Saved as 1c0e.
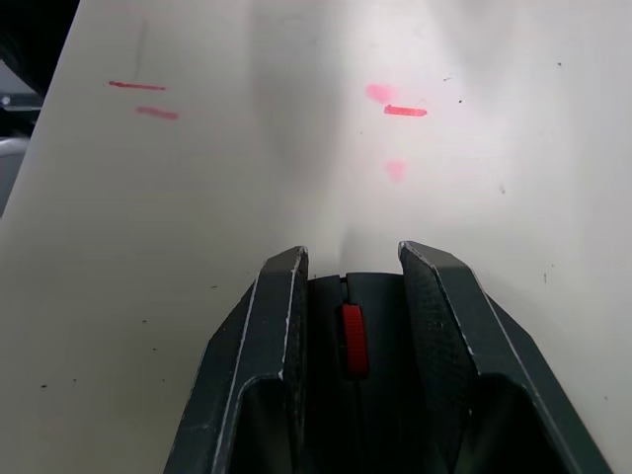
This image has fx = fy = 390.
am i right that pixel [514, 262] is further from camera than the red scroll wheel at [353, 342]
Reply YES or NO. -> YES.
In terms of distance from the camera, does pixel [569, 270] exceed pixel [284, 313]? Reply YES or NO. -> YES.
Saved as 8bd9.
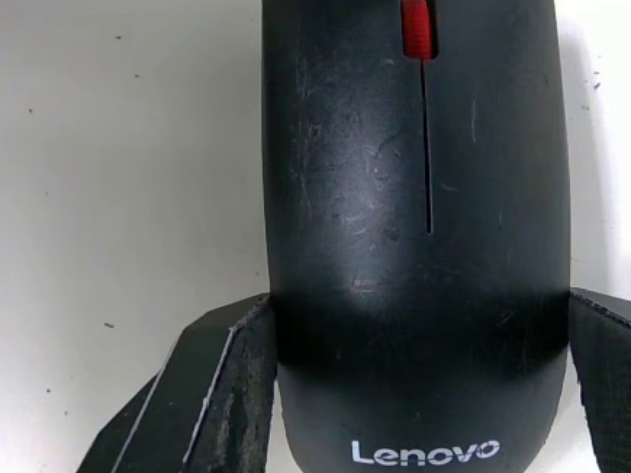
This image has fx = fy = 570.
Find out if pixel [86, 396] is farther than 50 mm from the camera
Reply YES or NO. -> YES.
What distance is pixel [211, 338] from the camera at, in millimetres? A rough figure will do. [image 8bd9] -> 79 mm.
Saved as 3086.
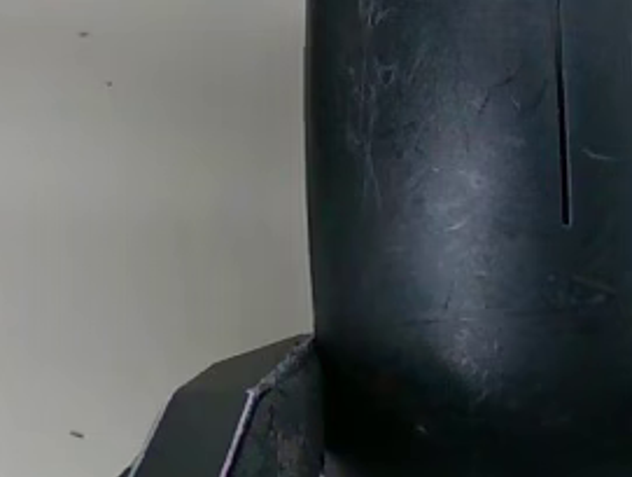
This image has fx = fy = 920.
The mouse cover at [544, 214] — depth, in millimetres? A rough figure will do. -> 86 mm.
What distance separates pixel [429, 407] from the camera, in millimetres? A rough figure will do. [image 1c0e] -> 78 mm.
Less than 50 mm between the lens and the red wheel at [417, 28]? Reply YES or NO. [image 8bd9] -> NO.
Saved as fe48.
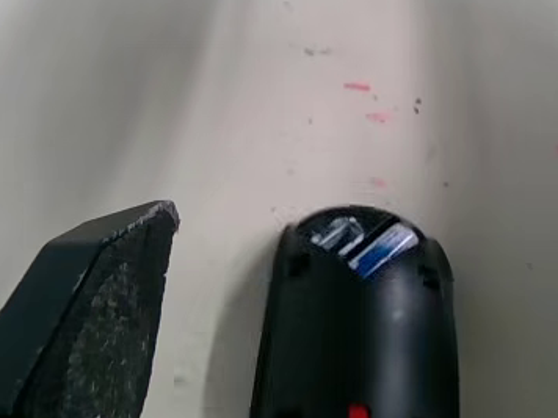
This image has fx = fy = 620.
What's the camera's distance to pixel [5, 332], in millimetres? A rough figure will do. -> 65 mm.
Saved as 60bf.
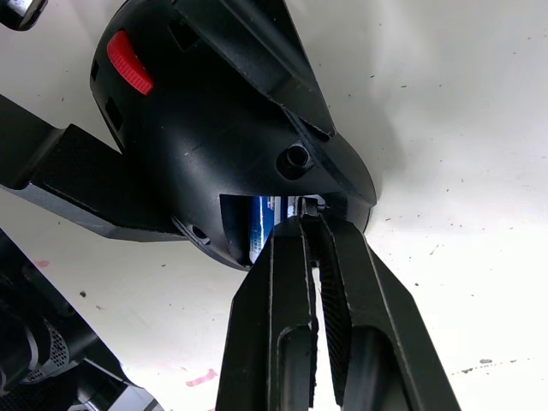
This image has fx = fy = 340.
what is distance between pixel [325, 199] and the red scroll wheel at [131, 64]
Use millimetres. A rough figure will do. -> 63 mm.
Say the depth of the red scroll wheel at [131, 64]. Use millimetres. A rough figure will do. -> 88 mm.
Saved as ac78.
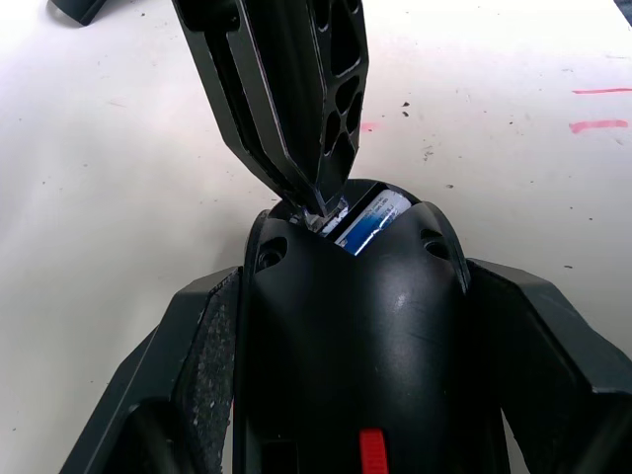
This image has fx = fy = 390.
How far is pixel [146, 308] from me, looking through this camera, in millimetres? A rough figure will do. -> 122 mm.
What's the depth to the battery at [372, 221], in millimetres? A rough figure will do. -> 98 mm.
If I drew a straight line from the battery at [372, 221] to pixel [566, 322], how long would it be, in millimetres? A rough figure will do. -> 48 mm.
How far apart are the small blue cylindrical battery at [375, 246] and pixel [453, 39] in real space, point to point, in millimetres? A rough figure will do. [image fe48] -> 145 mm.
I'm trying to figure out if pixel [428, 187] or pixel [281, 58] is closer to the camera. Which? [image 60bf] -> Pixel [281, 58].
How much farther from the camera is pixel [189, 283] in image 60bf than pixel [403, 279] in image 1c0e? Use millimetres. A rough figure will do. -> 62 mm.
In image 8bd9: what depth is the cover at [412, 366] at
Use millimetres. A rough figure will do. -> 91 mm.
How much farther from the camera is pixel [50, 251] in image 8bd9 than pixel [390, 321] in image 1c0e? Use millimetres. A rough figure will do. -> 43 mm.
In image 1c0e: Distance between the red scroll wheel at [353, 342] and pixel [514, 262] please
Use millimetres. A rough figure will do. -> 57 mm.
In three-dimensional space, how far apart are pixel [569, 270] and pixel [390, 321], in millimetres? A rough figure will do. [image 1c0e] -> 58 mm.
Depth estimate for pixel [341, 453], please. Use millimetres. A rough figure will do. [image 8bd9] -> 97 mm.
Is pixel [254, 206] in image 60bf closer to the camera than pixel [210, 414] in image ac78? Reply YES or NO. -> NO.
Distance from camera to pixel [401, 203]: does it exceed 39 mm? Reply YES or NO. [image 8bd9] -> YES.
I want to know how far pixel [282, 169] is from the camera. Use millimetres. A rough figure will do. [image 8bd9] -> 107 mm.
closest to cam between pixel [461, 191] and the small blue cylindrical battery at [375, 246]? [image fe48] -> The small blue cylindrical battery at [375, 246].
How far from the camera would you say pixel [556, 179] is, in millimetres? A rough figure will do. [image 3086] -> 86 mm.
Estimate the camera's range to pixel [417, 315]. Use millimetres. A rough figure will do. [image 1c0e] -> 84 mm.
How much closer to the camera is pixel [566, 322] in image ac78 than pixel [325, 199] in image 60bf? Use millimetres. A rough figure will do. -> 32 mm.
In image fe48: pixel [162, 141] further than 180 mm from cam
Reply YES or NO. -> YES.
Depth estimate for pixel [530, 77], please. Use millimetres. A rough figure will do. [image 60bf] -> 95 mm.
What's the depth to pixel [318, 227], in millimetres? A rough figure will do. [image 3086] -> 102 mm.
